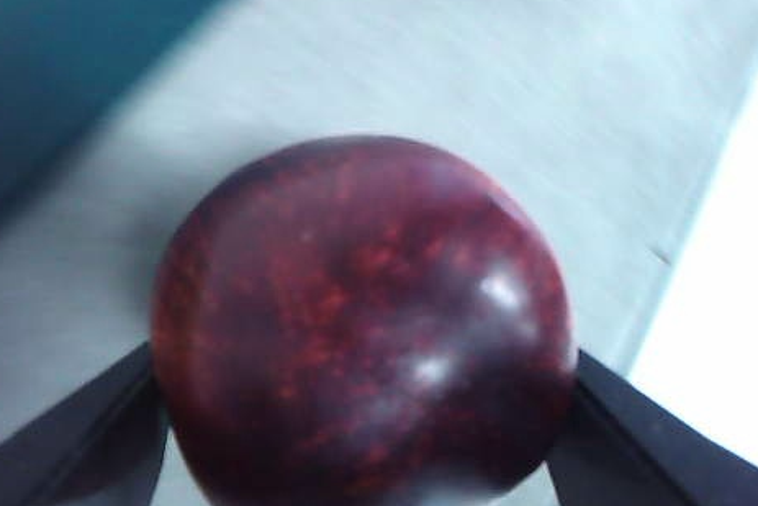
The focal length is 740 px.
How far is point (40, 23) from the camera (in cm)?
32.8
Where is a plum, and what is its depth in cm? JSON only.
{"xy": [364, 341], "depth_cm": 8.2}
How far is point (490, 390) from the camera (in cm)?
8.6
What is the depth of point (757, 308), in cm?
38.1
